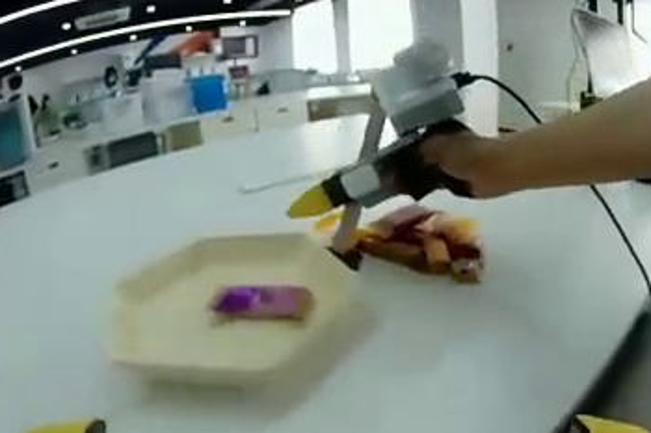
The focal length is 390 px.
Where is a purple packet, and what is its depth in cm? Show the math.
Pixel: (239, 301)
Endpoints: (211, 303), (313, 303)
Size in the image = 313 - 211 = 102 px
Physical size ≈ 8.4 cm
Depth = focal length * physical size / size in the image = 390 * 8.4 / 102 = 32.1 cm
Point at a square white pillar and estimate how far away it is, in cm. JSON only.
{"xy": [454, 0], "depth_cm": 363.7}
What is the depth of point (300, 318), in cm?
29.8
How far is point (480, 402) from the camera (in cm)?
22.2
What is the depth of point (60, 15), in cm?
395.4
